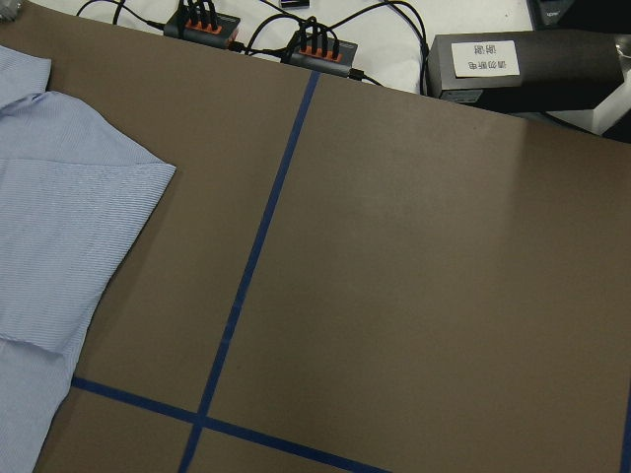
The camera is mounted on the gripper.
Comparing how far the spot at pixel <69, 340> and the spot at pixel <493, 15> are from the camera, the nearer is the spot at pixel <69, 340>.
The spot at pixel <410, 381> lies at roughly 45 cm from the camera.
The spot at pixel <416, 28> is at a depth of 66 cm.
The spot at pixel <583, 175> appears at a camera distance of 50 cm.
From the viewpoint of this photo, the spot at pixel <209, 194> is 50 cm away.
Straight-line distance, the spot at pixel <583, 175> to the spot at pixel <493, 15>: 31 cm.
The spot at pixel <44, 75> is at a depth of 53 cm.
